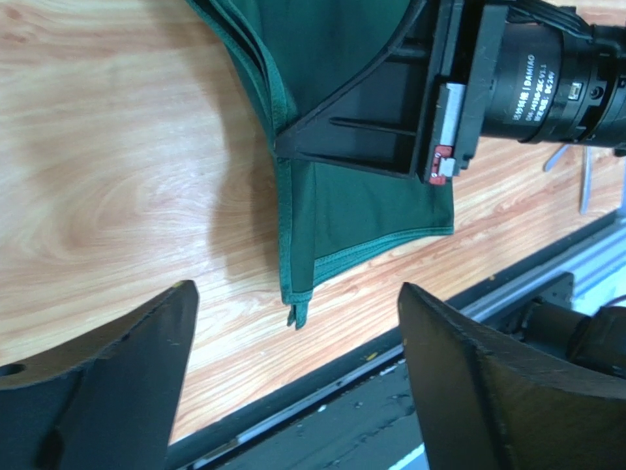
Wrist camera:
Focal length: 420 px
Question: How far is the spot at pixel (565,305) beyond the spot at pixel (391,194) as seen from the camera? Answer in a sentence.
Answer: The range offset of the spot at pixel (565,305) beyond the spot at pixel (391,194) is 8.3 in.

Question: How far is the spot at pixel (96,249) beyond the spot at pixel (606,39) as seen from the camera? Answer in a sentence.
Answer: The range offset of the spot at pixel (96,249) beyond the spot at pixel (606,39) is 1.8 in.

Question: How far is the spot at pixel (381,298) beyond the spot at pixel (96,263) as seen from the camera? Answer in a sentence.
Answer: The range offset of the spot at pixel (381,298) beyond the spot at pixel (96,263) is 5.6 in.

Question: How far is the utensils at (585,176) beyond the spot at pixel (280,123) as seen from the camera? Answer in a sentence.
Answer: The range offset of the utensils at (585,176) beyond the spot at pixel (280,123) is 12.2 in.

